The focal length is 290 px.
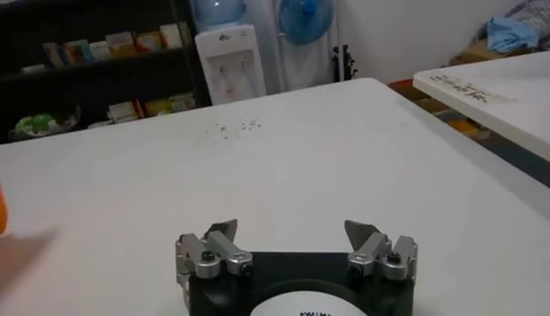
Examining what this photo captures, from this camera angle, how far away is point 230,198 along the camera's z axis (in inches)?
13.21

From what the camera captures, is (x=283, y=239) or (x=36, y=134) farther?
(x=36, y=134)

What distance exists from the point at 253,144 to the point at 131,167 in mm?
197

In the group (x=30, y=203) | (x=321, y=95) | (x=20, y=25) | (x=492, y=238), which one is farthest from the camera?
(x=20, y=25)

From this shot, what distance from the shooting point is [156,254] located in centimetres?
27.5

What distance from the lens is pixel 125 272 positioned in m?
0.261

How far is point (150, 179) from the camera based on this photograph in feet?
1.326

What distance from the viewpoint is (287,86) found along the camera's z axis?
1848 mm

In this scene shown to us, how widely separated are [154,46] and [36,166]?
1279 millimetres

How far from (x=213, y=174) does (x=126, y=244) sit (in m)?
0.136

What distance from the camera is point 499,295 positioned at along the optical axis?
191mm

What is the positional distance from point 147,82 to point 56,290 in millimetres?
1715

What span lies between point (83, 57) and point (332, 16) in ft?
4.528

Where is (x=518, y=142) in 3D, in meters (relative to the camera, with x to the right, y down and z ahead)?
(0.243, -0.019, 0.285)

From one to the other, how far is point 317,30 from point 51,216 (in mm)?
1277

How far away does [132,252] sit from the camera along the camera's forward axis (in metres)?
0.283

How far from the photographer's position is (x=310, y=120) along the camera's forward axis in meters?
0.492

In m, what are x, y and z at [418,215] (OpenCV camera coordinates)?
(0.132, 0.051, 0.266)

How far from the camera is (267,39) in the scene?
5.591ft

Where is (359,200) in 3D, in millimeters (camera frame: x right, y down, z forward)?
(85, 41, 297)

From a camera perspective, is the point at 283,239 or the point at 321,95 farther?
the point at 321,95

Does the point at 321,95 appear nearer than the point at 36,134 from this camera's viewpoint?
Yes

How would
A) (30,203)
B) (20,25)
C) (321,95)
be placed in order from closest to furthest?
1. (30,203)
2. (321,95)
3. (20,25)
